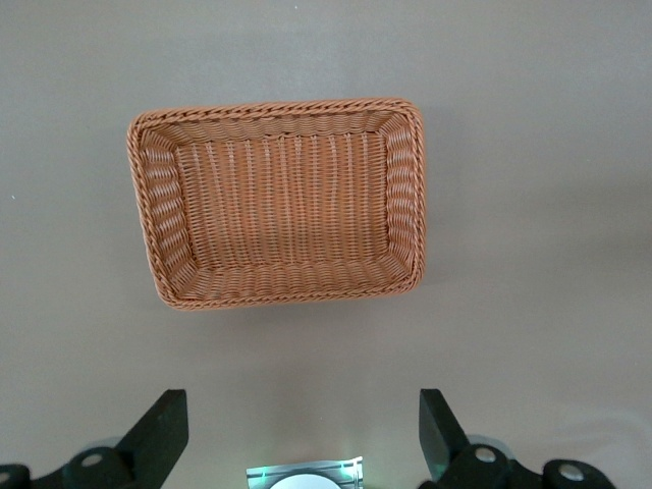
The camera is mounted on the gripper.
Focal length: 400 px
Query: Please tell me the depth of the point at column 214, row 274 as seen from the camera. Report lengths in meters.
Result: Looks like 0.545 meters.
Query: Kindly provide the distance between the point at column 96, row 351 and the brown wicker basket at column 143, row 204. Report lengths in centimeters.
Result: Straight line: 26.5 centimeters.
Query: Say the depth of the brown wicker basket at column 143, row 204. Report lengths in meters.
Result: It's 0.459 meters away.
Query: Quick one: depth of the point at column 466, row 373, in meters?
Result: Estimated at 0.630 meters.
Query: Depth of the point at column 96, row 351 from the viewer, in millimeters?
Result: Its depth is about 574 millimeters.
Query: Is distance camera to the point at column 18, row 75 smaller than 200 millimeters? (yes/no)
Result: No.
